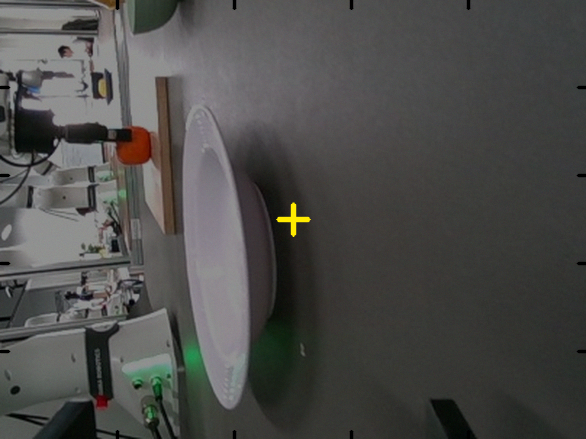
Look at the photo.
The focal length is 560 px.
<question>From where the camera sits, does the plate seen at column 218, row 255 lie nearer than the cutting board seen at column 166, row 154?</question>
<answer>yep</answer>
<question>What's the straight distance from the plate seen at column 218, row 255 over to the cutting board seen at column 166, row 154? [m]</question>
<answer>approx. 0.413 m</answer>
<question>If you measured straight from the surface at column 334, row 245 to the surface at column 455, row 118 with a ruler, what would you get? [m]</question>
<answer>approx. 0.116 m</answer>
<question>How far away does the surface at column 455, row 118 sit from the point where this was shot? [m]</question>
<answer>approx. 0.178 m</answer>
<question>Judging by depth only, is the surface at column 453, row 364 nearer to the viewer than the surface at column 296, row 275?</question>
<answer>yep</answer>
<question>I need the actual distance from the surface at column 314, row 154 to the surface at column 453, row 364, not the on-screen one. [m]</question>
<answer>approx. 0.141 m</answer>
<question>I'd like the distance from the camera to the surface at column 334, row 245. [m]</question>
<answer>approx. 0.280 m</answer>
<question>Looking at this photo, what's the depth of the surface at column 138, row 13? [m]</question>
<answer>approx. 0.610 m</answer>
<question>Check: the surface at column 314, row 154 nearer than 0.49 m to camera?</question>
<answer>yep</answer>
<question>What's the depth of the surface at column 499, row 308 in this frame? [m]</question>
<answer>approx. 0.166 m</answer>
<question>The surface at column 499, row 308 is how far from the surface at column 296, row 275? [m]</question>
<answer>approx. 0.181 m</answer>
